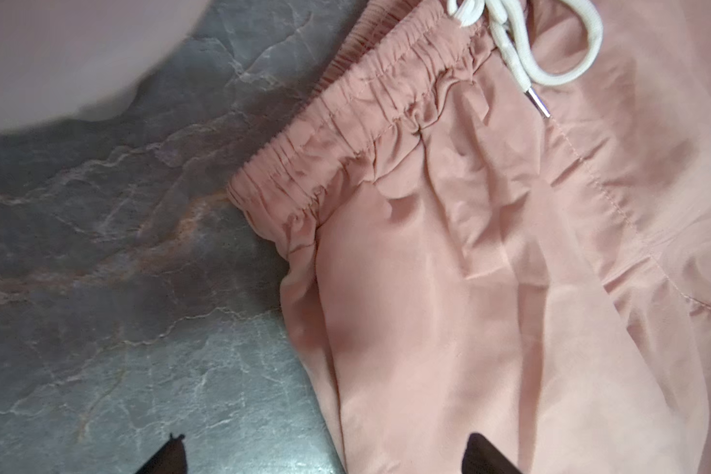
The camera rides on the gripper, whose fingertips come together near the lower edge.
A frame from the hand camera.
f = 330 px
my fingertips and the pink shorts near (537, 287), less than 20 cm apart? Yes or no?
yes
